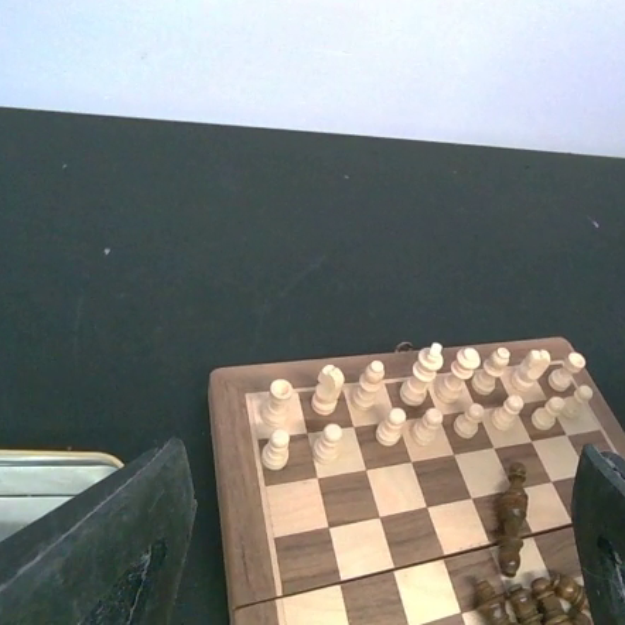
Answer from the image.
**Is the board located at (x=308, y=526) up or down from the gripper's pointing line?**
down

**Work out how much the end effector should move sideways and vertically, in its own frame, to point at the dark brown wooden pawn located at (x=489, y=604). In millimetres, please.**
right by 56mm, down by 208mm

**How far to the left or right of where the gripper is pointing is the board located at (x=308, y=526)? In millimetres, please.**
left by 43mm

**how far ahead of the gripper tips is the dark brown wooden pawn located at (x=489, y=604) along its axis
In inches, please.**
4.8in

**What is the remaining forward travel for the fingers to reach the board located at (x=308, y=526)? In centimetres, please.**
14.6cm

